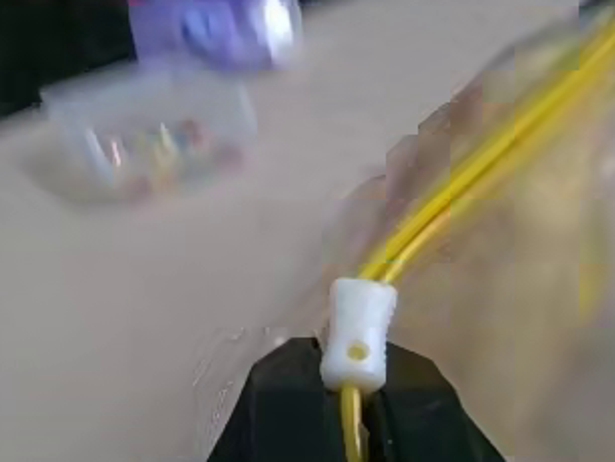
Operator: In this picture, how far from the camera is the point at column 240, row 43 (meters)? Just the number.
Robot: 0.630
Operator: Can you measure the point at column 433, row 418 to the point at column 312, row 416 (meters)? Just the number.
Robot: 0.011
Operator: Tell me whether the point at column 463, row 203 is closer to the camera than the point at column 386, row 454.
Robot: No
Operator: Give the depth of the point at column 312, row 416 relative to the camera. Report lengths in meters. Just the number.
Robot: 0.072
